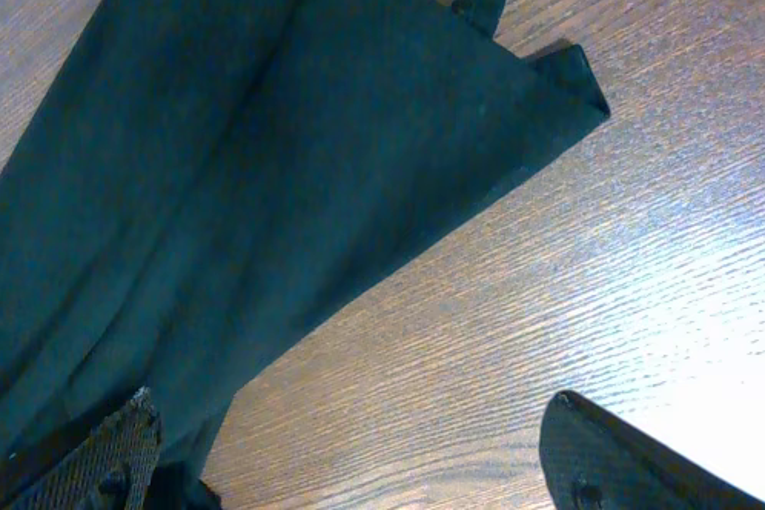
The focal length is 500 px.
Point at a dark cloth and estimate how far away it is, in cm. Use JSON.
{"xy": [286, 120], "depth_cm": 23.7}
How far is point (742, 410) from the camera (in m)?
0.218
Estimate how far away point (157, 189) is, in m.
0.257
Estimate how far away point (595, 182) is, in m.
0.217
